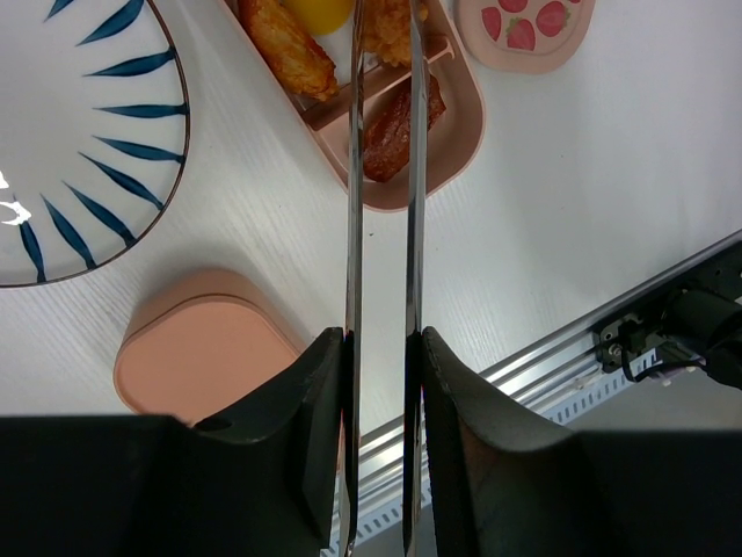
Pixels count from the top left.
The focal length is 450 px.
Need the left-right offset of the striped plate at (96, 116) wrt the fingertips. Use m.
left: 0.155 m
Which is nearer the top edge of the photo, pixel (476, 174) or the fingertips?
pixel (476, 174)
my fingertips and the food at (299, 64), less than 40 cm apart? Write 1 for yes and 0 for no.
1
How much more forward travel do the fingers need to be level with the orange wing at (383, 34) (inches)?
about 7.5 in
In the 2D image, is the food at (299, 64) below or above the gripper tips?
above
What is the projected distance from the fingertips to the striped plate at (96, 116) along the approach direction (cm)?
about 14.2 cm
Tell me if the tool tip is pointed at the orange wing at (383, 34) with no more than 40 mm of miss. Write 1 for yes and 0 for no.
1
